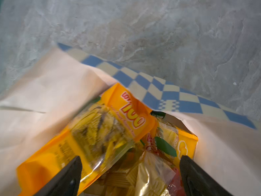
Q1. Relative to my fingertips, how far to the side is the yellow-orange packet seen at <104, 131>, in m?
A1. 0.027 m to the left

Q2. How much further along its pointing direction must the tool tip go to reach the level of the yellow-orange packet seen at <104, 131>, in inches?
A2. 1.3 in

